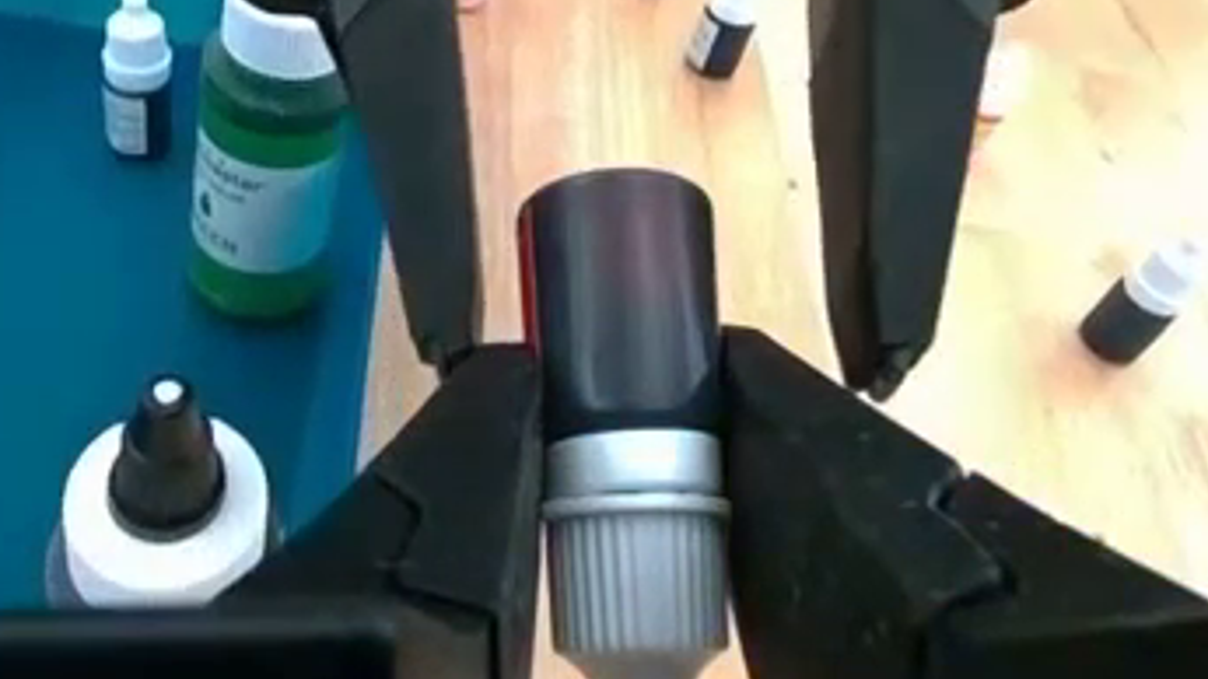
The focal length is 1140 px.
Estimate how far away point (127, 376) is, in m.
0.272
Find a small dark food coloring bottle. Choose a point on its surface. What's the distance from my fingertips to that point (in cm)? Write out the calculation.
Where the fingertips would meet: pixel (627, 377), depth ≈ 10.9 cm
Small dark food coloring bottle: pixel (1150, 295), depth ≈ 33.0 cm
Ahead = object depth − fingertip depth = 33.0 − 10.9 = 22.1 cm
Right of the fingertips ≈ 17.4 cm
Down from the fingertips ≈ 1.4 cm
Straight-line distance = √(ahead² + right² + down²) = √(22.1² + 17.4² + 1.4²) = 28.2 cm
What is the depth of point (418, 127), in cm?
10.5
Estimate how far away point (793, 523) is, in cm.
7.9
